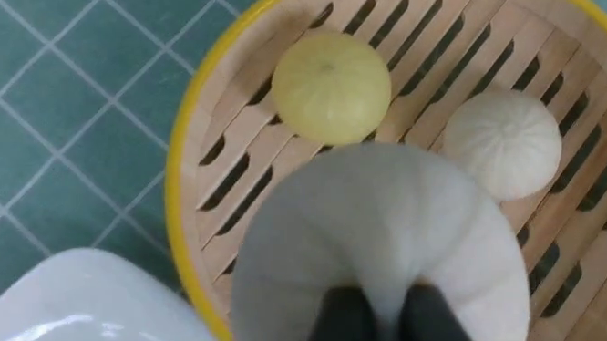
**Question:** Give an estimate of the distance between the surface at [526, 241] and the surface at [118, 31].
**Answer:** 0.244 m.

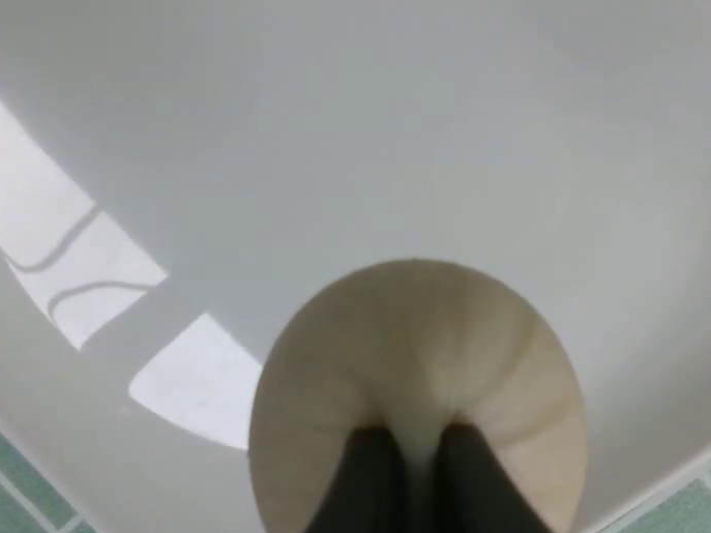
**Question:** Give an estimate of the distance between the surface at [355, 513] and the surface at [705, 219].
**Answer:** 0.153 m.

